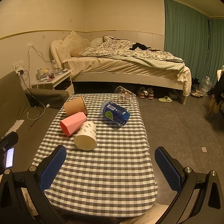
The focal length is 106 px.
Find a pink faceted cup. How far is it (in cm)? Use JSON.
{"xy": [73, 123], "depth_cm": 36.0}
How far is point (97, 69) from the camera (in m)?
1.397
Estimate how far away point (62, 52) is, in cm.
135.2
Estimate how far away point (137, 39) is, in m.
2.157
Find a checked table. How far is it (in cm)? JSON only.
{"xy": [104, 172], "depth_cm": 27.3}
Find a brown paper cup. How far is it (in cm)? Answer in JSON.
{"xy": [75, 108], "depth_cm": 41.5}
